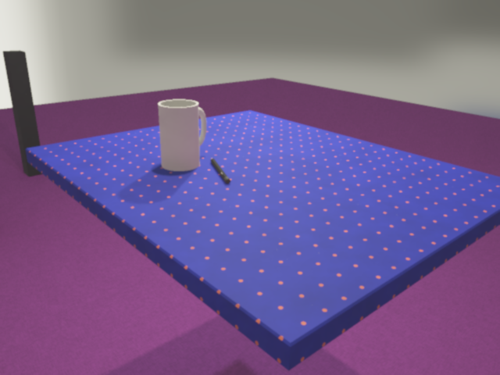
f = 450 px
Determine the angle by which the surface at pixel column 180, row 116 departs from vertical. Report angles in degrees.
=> 0
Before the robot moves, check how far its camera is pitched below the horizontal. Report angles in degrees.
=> 22
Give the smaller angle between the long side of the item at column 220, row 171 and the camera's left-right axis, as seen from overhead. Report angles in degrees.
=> 73
